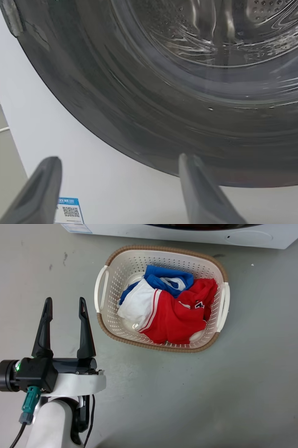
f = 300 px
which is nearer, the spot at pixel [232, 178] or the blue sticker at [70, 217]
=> the spot at pixel [232, 178]
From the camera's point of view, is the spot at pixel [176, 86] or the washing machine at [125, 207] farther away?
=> the washing machine at [125, 207]
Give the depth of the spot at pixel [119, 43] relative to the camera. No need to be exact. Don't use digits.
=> three hundred twenty-three millimetres
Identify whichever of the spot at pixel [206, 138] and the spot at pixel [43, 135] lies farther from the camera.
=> the spot at pixel [43, 135]
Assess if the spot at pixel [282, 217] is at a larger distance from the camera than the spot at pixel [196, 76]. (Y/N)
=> Y
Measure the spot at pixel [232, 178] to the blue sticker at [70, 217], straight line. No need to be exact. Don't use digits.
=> two hundred ninety-two millimetres
